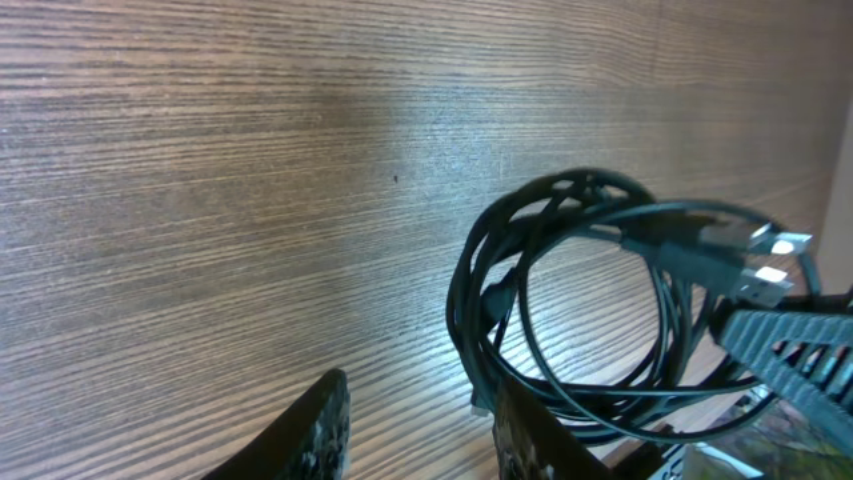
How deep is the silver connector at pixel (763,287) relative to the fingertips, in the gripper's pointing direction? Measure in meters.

0.049 m.

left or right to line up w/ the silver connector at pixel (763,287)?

Right.

